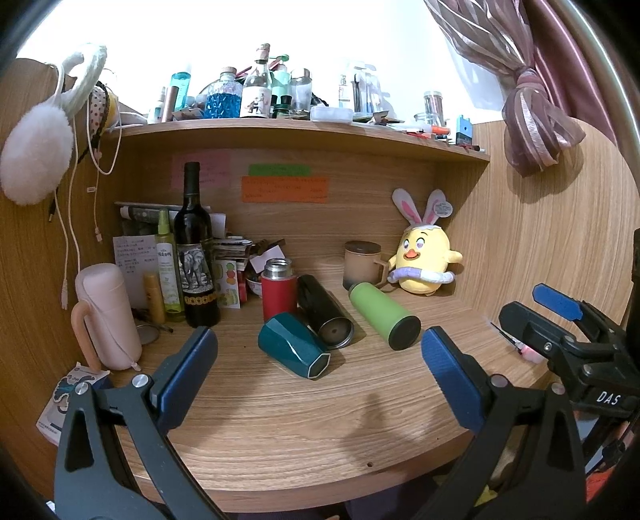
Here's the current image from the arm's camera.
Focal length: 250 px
[INFO] the teal faceted cup at (292, 344) distance from the black tumbler at (324, 314): 9.4 centimeters
[INFO] the yellow plush chick at (424, 260) distance from the red flask at (279, 288): 35.4 centimeters
[INFO] the brown lidded mug at (362, 264) distance from the shelf at (304, 132): 32.6 centimeters
[INFO] the green tumbler at (384, 316) distance from the wine bottle at (196, 256): 32.9 centimeters
[INFO] the wooden desk at (280, 420) distance from pixel (398, 319): 23.3 centimeters
[INFO] pixel (503, 230) distance from pixel (491, 297): 15.2 centimeters
